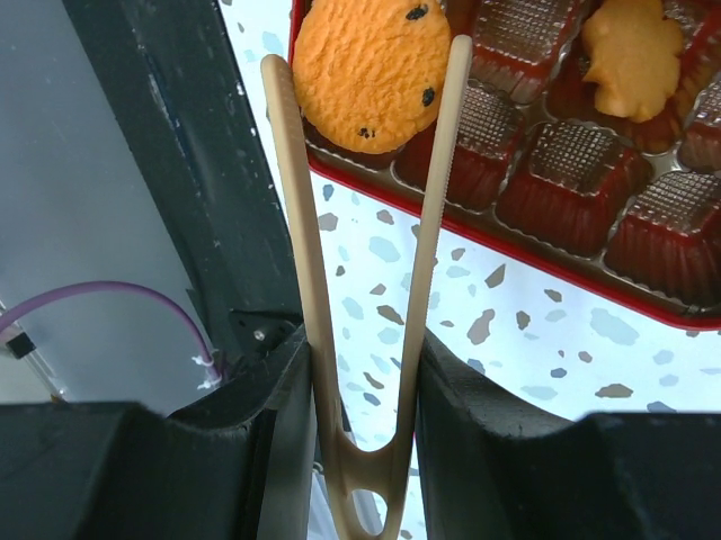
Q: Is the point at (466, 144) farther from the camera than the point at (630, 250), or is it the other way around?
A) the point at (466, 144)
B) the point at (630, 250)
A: A
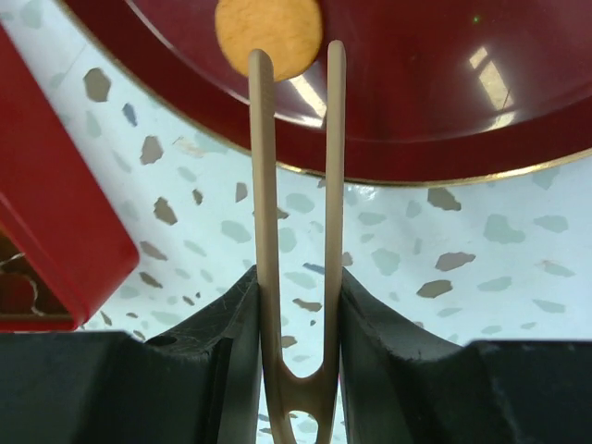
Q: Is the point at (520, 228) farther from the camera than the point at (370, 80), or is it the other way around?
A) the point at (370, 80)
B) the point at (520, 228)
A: B
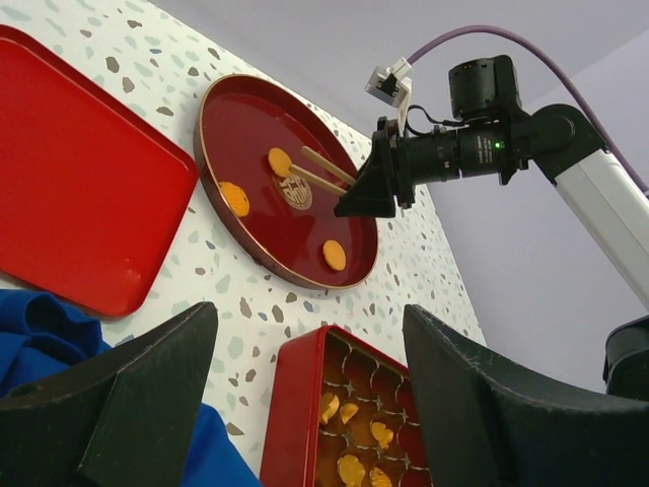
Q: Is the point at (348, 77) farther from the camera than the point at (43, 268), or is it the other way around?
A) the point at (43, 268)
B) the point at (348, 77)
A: B
